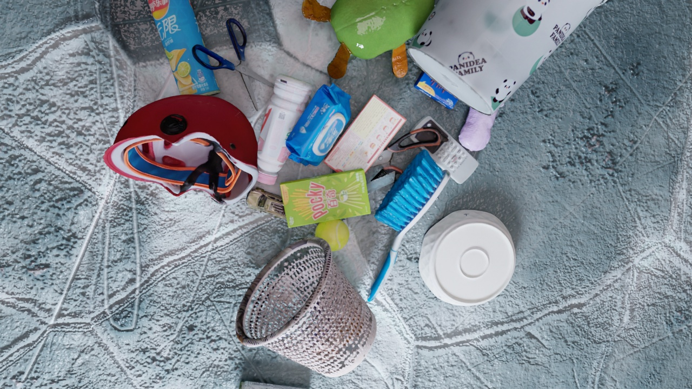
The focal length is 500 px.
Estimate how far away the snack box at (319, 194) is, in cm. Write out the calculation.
Edges: (283, 206), (367, 190)
Real size across the line of sight ~ 15.7 cm
Size in the image = sqrt((367 - 283)**2 + (206 - 190)**2) = 86 px
Depth = focal length * real size / size in the image = 500 * 15.7 / 86 = 91.3 cm
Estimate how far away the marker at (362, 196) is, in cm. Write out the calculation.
Edges: (338, 174), (393, 174)
Real size across the line of sight ~ 10.7 cm
Size in the image = 393 - 338 = 55 px
Depth = focal length * real size / size in the image = 500 * 10.7 / 55 = 97.3 cm
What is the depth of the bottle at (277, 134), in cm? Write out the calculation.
Edges: (296, 78), (259, 182)
Real size across the line of sight ~ 20.0 cm
Size in the image = sqrt((296 - 259)**2 + (182 - 78)**2) = 110 px
Depth = focal length * real size / size in the image = 500 * 20.0 / 110 = 90.9 cm
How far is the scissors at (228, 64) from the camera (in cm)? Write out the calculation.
Edges: (191, 50), (256, 103)
Real size across the line of sight ~ 14.7 cm
Size in the image = sqrt((256 - 191)**2 + (103 - 50)**2) = 84 px
Depth = focal length * real size / size in the image = 500 * 14.7 / 84 = 87.5 cm
